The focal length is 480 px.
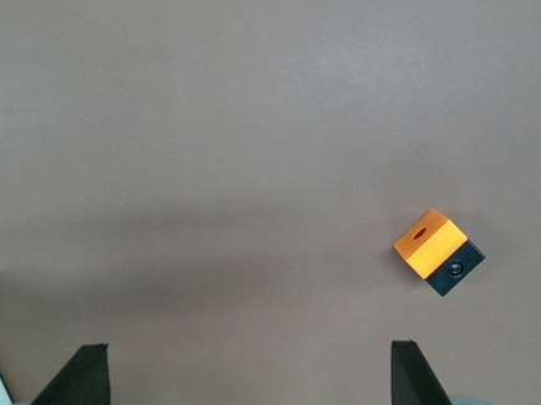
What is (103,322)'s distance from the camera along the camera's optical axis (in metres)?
0.679

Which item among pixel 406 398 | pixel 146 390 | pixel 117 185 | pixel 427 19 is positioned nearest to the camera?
pixel 406 398

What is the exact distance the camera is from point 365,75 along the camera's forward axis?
1.996ft

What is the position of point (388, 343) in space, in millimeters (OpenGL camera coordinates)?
(162, -193, -667)

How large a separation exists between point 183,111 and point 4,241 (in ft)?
1.007

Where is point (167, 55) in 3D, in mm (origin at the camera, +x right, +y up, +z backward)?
(-133, 191, -615)

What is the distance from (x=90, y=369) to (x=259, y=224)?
0.504 m

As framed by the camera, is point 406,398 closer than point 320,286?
Yes

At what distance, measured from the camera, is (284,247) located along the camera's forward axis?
0.650 metres

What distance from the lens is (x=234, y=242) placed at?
2.141 feet

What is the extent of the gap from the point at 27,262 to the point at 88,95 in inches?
9.70

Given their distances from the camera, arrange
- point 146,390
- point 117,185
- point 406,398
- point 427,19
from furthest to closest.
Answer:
point 146,390 > point 117,185 > point 427,19 > point 406,398

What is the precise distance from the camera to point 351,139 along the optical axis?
622 mm

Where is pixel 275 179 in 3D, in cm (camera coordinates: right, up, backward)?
(0.7, 3.1, -63.6)

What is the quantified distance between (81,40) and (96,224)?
9.58 inches

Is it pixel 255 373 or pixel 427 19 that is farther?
pixel 255 373

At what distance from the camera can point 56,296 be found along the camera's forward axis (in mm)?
676

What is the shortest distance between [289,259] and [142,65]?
32.0 centimetres

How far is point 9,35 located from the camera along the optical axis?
0.620 metres

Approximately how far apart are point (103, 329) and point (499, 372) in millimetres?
551

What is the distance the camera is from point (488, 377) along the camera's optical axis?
0.670m

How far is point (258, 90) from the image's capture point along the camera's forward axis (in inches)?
24.31

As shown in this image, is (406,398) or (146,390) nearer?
(406,398)
